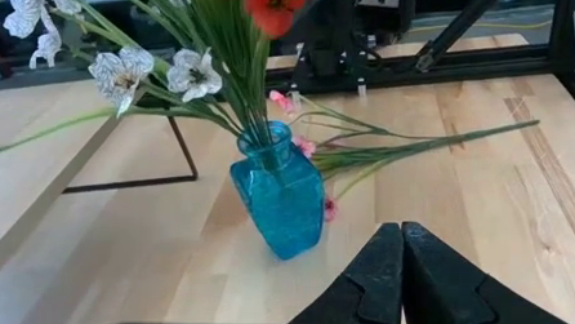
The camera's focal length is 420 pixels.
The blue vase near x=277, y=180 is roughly 69 mm across.
